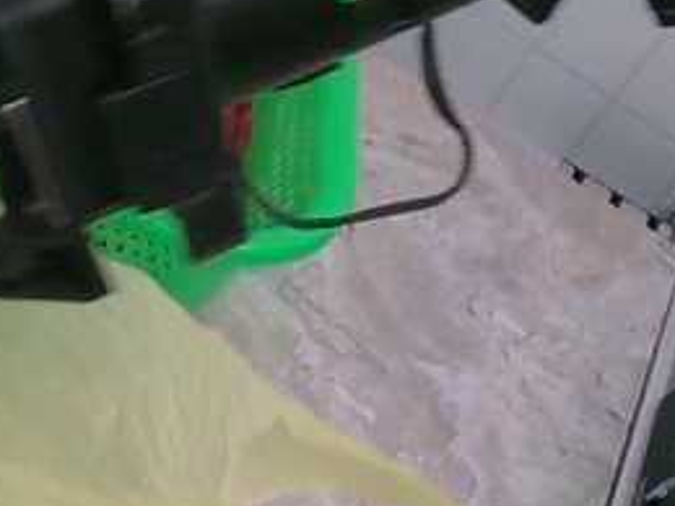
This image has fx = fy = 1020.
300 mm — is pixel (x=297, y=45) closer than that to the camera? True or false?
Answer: true
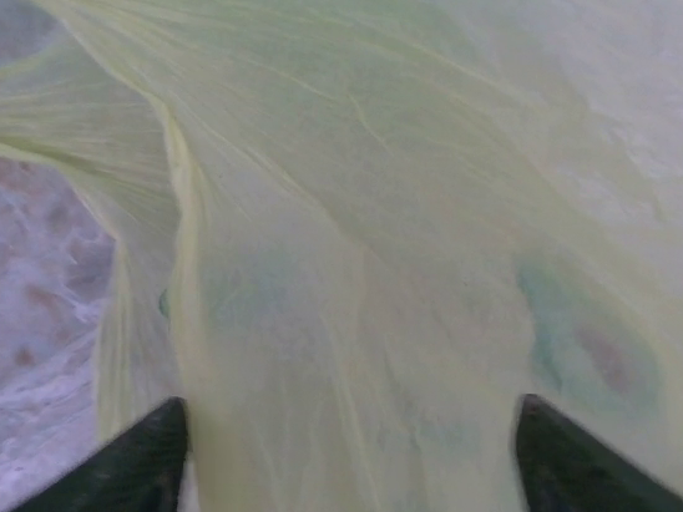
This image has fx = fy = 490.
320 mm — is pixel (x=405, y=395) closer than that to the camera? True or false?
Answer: true
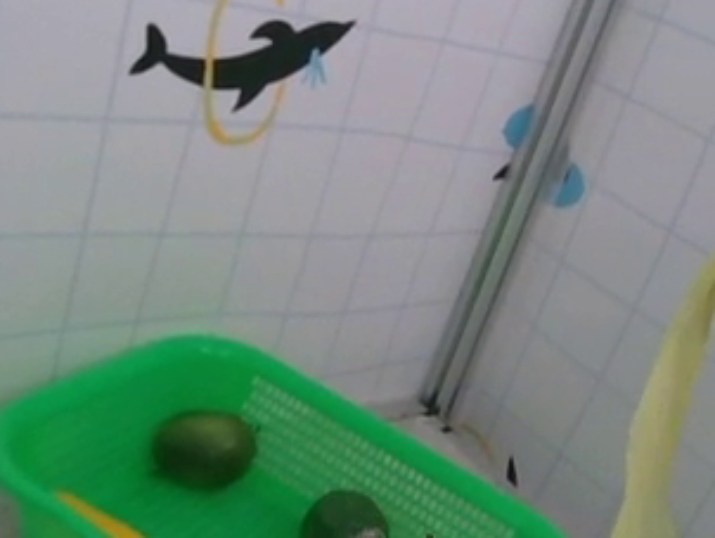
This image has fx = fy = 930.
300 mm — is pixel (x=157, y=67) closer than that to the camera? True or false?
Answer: false
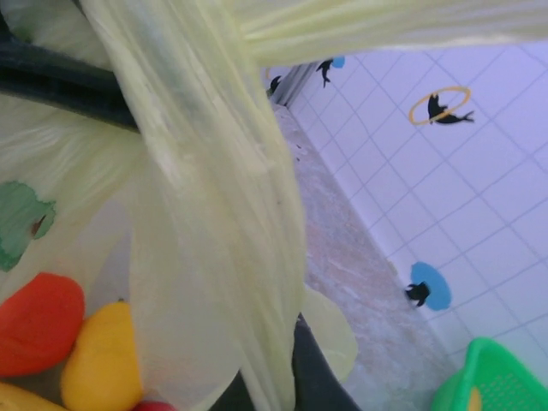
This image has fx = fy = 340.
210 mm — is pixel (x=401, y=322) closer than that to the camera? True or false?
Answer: false
